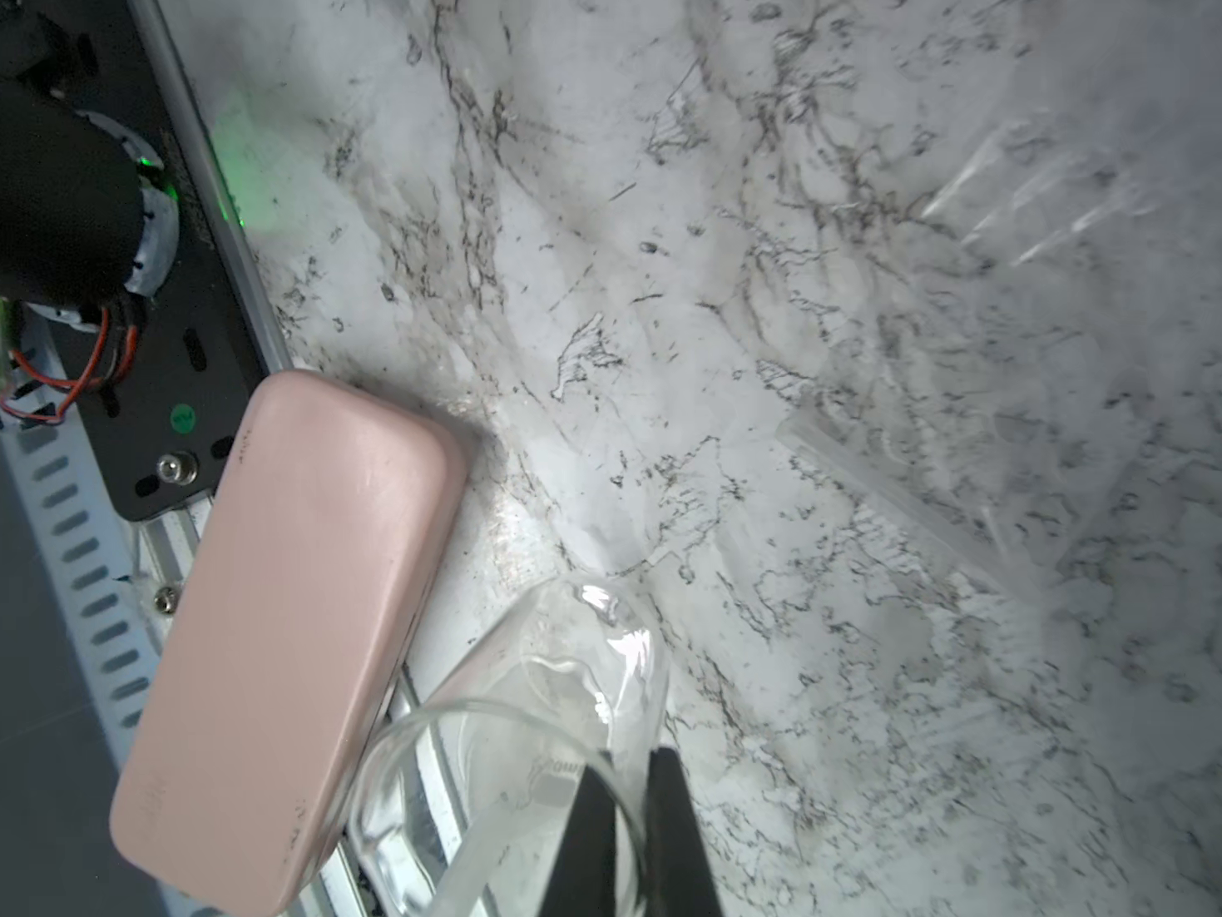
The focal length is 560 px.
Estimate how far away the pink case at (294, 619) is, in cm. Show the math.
Physical size ≈ 16.3 cm
Edges: (194, 897), (374, 399)
Size in pixels = √((374 - 194)² + (897 - 399)²) = 530 px
Distance from the camera = focal length · physical size / size in pixels = 560 · 16.3 / 530 = 17.2 cm
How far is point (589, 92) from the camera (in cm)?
19.2
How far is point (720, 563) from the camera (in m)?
0.191
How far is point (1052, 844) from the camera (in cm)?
17.9
